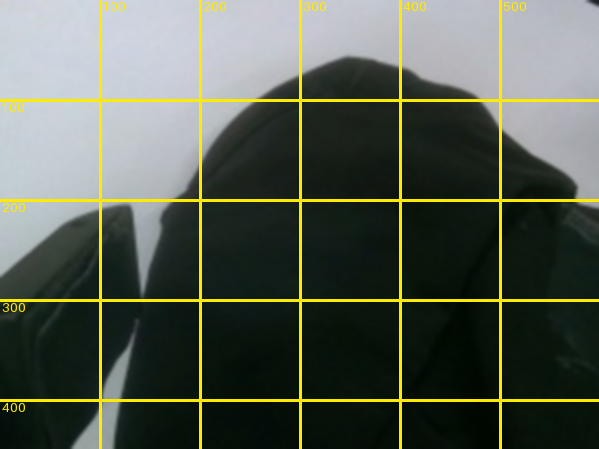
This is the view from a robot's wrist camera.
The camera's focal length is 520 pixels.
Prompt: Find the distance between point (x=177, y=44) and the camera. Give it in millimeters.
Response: around 309 mm

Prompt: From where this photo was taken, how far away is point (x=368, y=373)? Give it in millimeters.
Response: around 137 mm

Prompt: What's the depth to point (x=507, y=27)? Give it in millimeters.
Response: around 395 mm

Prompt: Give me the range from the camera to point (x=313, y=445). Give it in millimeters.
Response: around 125 mm

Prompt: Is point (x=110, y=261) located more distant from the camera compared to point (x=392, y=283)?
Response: no

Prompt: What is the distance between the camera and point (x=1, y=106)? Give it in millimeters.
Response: around 250 mm

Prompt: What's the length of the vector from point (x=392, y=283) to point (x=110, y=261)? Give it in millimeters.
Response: around 93 mm

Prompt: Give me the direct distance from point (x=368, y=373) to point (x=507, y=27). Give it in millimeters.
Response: around 352 mm

